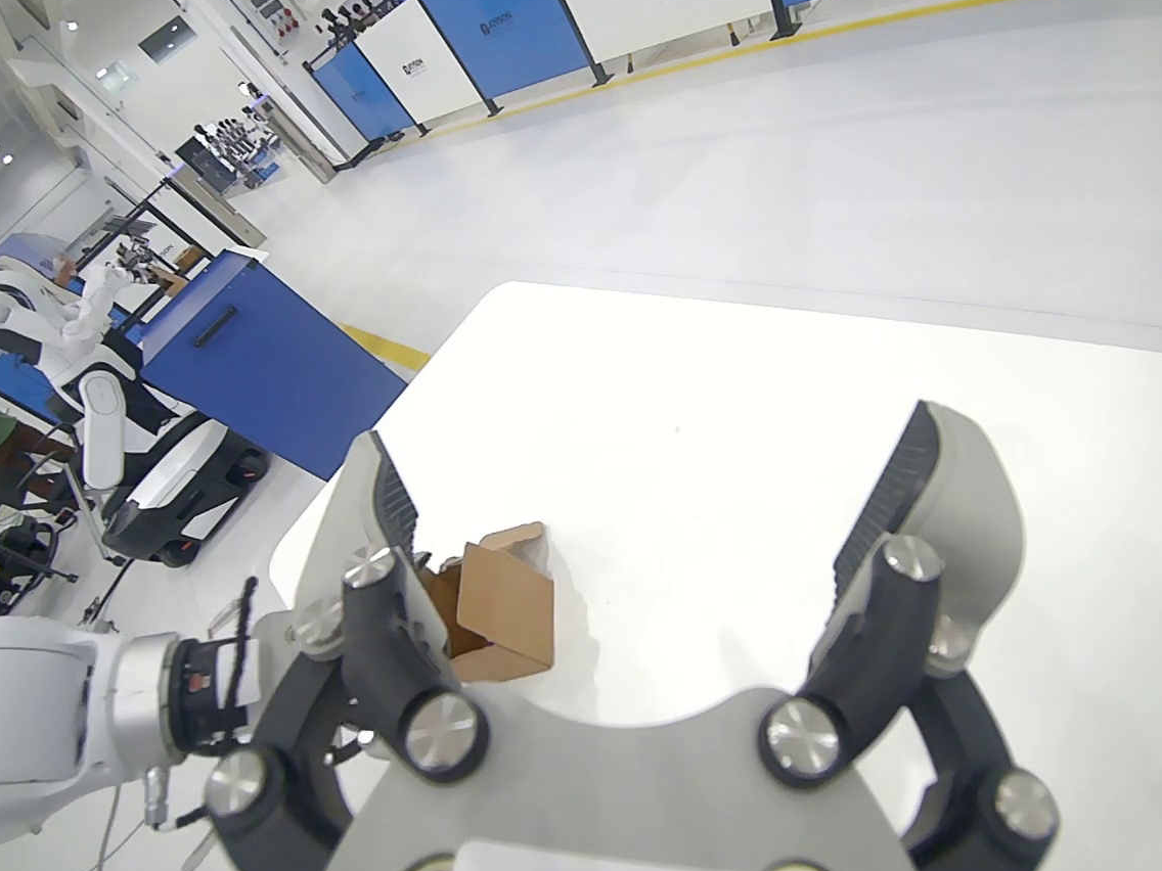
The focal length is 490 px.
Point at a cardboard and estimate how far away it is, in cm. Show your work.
Pixel: (491, 596)
Edges: (480, 542), (515, 677)
Size in the image = √((515 − 480)² + (677 − 542)²) = 139 px
True size ≈ 11.9 cm
Depth = focal length × true size ÷ size in the image = 490 × 11.9 ÷ 139 = 41.9 cm
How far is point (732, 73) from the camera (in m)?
2.865
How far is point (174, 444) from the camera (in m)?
2.251
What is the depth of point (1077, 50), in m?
1.668
